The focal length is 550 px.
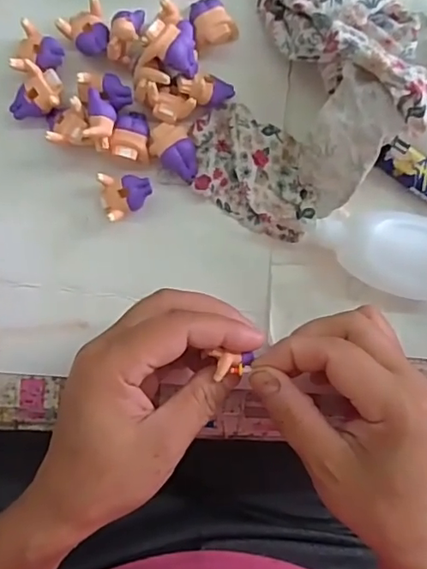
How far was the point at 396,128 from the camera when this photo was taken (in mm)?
283

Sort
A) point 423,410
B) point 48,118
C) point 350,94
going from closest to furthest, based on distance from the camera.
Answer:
1. point 423,410
2. point 350,94
3. point 48,118

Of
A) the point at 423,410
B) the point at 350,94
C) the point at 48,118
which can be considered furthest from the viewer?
the point at 48,118

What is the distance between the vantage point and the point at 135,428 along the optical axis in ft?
0.820

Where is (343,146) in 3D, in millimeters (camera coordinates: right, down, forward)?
(68, -72, 292)

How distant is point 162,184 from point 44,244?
0.076 meters

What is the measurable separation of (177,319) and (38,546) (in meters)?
0.125

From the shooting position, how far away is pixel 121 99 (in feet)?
1.000

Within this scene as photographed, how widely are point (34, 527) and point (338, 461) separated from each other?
14.5cm

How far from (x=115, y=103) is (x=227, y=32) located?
73 mm

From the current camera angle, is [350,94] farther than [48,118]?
No

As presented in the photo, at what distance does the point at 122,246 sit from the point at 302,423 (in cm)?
14.5

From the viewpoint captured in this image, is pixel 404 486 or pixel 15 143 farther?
pixel 15 143

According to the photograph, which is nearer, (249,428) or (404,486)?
(404,486)

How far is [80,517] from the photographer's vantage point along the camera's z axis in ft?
0.801

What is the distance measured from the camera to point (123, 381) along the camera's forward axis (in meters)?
0.250

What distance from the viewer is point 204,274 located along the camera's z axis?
0.325 metres

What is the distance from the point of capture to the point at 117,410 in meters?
0.248

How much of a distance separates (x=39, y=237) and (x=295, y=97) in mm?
168

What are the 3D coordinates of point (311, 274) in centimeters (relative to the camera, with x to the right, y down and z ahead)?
(5.8, -0.5, 32.4)

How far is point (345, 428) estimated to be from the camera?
0.869 feet

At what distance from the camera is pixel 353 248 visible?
303mm

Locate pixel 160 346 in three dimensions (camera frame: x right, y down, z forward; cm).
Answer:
(-2.5, 2.9, 25.5)
